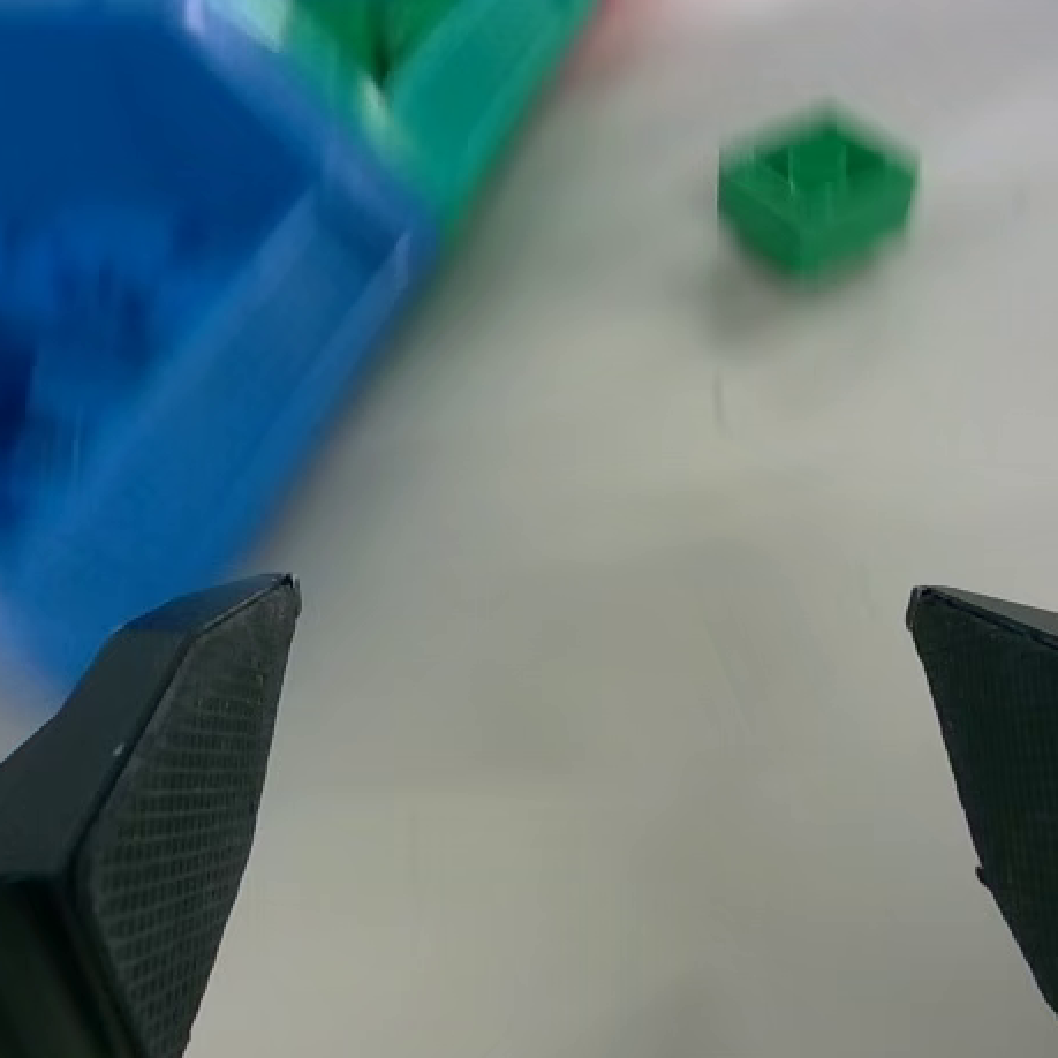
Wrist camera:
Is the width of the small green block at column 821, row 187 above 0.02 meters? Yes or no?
yes

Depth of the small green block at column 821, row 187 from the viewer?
20.1 centimeters

